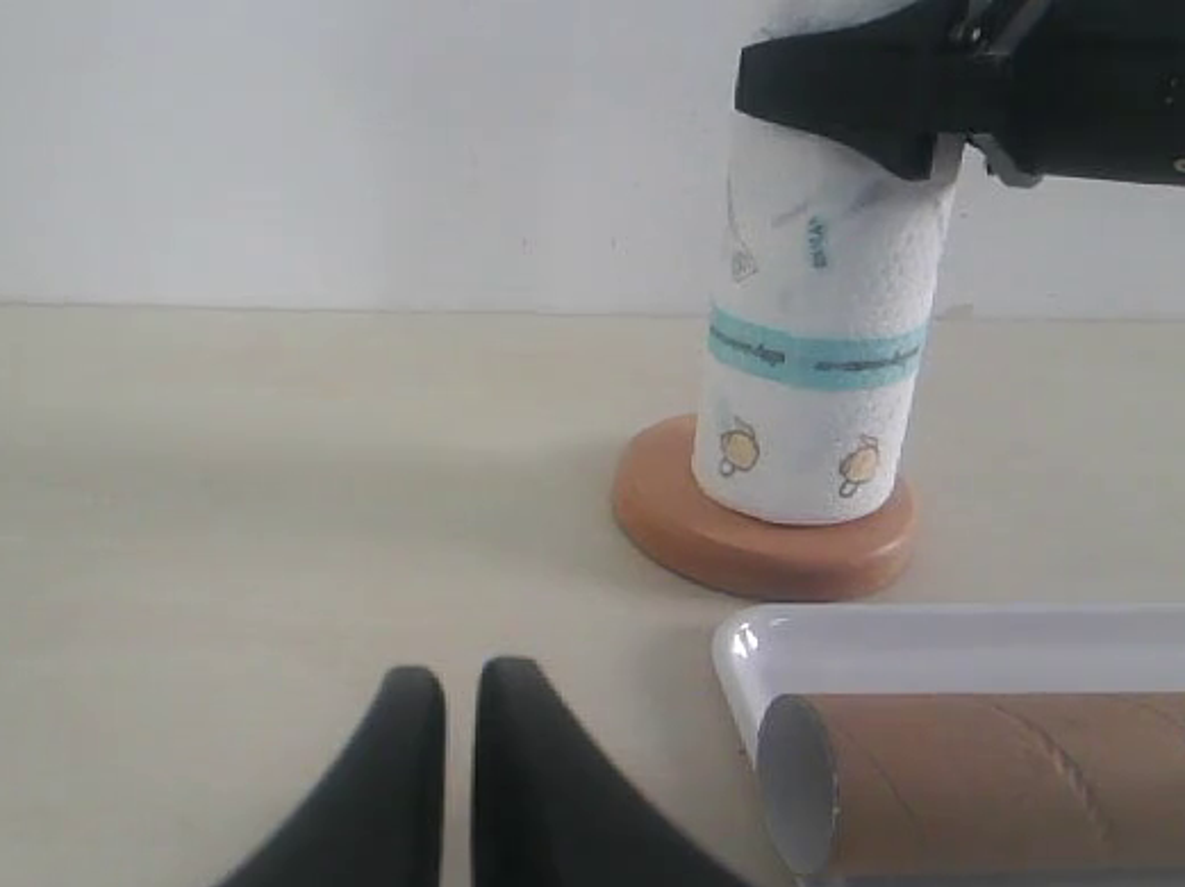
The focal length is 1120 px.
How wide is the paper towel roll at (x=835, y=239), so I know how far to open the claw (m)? 0.073
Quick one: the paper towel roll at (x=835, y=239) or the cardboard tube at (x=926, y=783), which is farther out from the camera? paper towel roll
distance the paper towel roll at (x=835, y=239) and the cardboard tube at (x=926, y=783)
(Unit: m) 0.178
